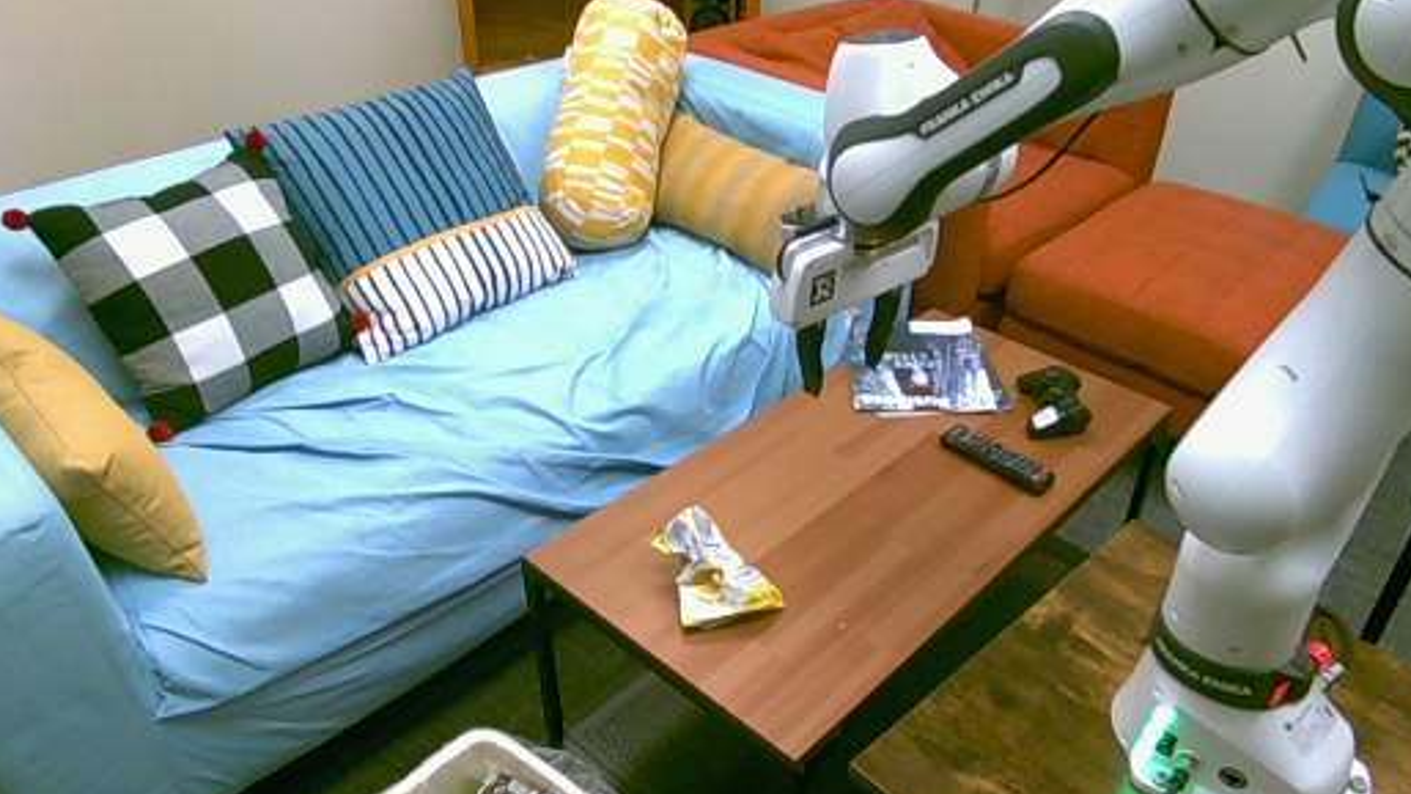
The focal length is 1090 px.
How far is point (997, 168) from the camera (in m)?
0.90
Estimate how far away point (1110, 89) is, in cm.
73.0
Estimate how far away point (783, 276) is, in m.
0.99
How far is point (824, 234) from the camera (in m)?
1.00
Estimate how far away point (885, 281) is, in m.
1.07
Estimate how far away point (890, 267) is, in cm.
106.6
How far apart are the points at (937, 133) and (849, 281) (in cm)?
25.4
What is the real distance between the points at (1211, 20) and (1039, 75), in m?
0.11
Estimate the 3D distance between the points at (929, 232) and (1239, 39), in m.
0.41
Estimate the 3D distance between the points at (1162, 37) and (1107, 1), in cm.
4.3
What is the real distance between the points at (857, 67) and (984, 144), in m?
0.18
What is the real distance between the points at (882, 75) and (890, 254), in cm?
19.7
